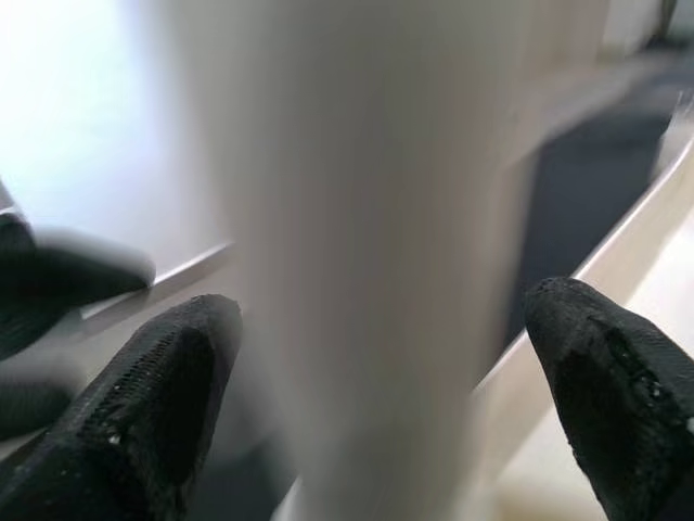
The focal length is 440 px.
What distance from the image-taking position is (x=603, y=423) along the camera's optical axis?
0.069 meters

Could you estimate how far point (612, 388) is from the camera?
0.067 m

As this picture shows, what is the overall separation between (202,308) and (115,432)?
0.081ft

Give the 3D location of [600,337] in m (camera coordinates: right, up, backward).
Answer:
(0.041, -0.013, -0.072)

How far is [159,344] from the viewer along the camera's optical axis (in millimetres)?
70

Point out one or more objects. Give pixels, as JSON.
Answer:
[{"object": "leg", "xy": [381, 218]}]

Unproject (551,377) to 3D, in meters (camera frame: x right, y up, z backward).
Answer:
(0.039, -0.023, -0.084)

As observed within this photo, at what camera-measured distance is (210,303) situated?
7.9 centimetres

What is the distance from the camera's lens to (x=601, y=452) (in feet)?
0.227

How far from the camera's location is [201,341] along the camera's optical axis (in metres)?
0.075

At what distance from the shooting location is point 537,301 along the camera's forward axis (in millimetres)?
91

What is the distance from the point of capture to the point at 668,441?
0.189 feet
